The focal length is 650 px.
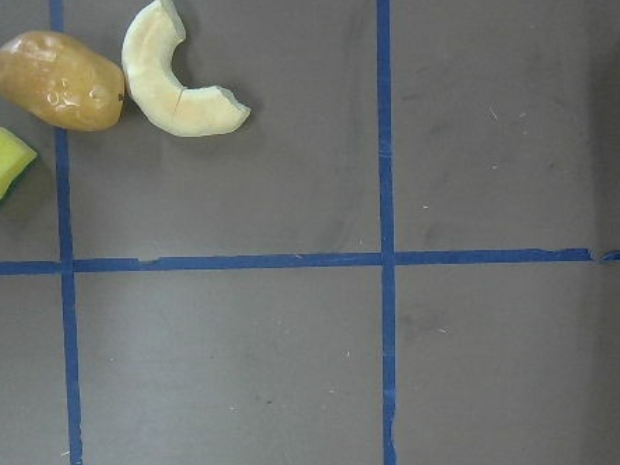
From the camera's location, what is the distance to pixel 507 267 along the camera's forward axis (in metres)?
0.482

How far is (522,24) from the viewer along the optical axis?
0.477 meters

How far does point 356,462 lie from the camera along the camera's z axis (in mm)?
493

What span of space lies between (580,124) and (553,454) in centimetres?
25.2

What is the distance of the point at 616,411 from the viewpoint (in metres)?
0.480

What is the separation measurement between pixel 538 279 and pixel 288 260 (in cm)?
19.0

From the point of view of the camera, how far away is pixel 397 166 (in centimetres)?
48.5

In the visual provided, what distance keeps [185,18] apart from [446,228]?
0.814 ft

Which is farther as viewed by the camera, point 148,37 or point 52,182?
point 52,182

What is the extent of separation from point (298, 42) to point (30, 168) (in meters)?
0.223

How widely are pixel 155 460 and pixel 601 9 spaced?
477mm

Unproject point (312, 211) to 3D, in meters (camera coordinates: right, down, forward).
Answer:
(0.002, -0.016, 0.490)

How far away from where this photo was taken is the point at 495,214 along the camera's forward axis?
0.482 metres

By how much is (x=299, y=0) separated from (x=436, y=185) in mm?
168

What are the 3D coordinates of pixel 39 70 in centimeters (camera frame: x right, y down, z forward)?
(-18.3, -10.9, 45.5)

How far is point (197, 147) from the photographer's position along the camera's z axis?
0.495m

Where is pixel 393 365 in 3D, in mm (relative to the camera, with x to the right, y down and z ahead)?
(64, 102, 489)

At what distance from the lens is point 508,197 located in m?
0.481

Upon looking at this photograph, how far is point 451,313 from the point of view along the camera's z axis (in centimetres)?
48.6
